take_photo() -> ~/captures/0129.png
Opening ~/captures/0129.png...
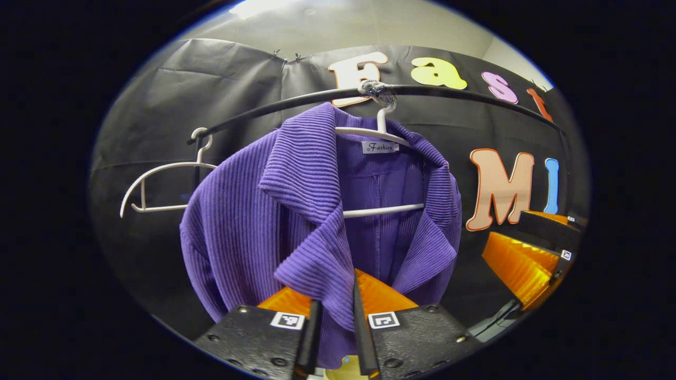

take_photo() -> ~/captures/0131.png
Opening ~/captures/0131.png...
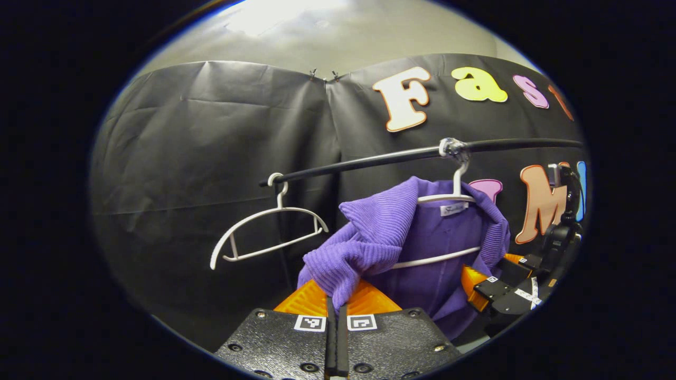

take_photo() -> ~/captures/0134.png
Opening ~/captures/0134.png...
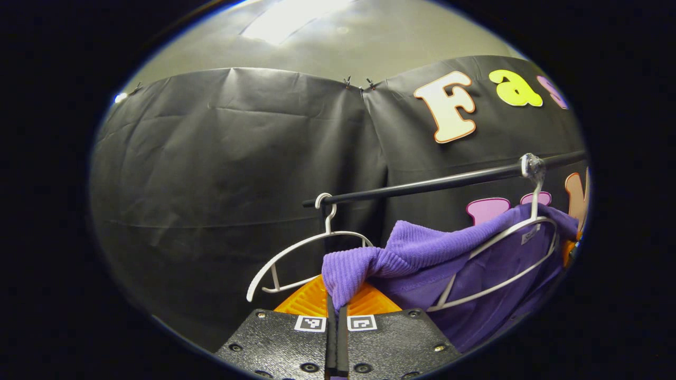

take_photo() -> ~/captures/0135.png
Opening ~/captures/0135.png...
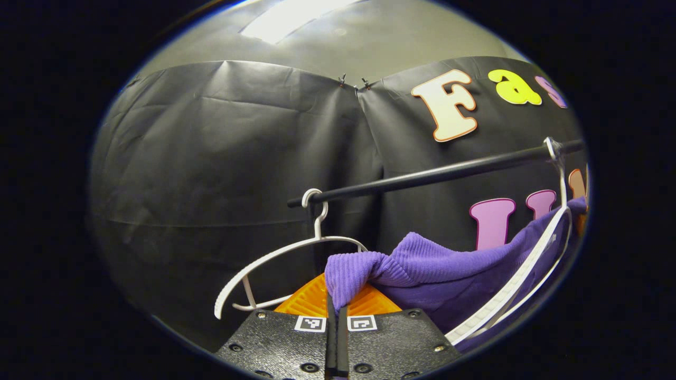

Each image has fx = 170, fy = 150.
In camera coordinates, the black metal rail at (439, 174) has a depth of 15.0 centimeters.
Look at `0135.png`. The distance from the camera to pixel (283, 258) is 33.7 centimeters.
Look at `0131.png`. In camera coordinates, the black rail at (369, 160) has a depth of 25.4 centimeters.
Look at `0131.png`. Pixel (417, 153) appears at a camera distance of 21.7 centimeters.
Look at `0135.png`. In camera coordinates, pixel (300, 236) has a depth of 37.2 centimeters.
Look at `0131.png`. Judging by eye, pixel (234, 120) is 42.1 centimeters from the camera.
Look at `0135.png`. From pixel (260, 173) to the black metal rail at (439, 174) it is 34.2 centimeters.
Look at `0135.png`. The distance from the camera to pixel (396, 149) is 60.1 centimeters.
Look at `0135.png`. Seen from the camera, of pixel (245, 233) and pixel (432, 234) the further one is pixel (432, 234).
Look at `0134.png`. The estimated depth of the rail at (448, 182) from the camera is 17.7 centimeters.
